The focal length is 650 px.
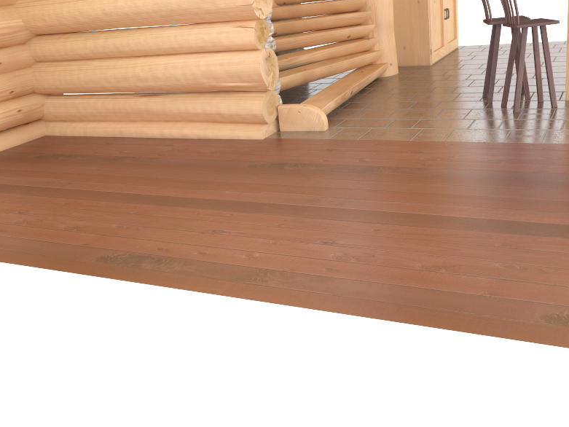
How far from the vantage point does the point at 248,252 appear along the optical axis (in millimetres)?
3950

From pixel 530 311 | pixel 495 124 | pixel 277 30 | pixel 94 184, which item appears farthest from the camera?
pixel 277 30

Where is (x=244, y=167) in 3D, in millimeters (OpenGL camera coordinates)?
(-353, 408, -5681)

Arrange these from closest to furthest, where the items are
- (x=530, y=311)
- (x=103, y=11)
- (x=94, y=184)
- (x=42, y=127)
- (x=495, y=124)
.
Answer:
1. (x=530, y=311)
2. (x=94, y=184)
3. (x=495, y=124)
4. (x=103, y=11)
5. (x=42, y=127)

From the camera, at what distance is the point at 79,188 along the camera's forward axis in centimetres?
563

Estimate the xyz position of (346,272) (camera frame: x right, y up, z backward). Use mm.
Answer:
(340, -321, -3557)

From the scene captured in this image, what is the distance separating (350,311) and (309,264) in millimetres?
592

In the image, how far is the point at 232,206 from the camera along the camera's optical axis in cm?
476

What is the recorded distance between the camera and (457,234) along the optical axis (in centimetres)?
385

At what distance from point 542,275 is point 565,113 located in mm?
3484

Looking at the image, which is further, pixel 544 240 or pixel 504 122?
pixel 504 122

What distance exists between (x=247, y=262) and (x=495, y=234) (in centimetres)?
147

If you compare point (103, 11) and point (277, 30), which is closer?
point (103, 11)

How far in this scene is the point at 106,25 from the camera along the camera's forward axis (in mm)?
6949

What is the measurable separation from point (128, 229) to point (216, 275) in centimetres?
112

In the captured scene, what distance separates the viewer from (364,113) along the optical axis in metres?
7.14

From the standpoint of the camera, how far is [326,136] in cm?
637

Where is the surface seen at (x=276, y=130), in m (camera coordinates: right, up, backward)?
(-0.08, 0.87, -6.79)

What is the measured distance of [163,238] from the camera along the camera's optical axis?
170 inches

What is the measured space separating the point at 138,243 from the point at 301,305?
149 cm

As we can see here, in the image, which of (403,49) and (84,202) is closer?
(84,202)

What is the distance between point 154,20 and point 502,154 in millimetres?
3762

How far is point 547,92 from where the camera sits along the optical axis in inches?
281
